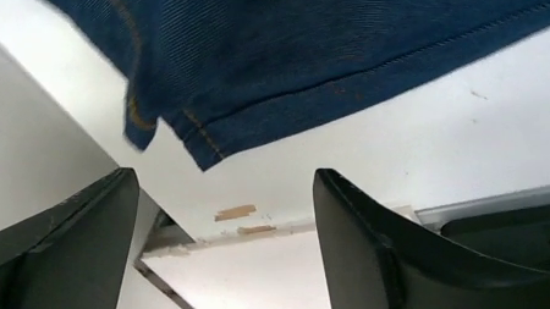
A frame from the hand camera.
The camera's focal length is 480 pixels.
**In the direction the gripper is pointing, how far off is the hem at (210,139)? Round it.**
6 centimeters

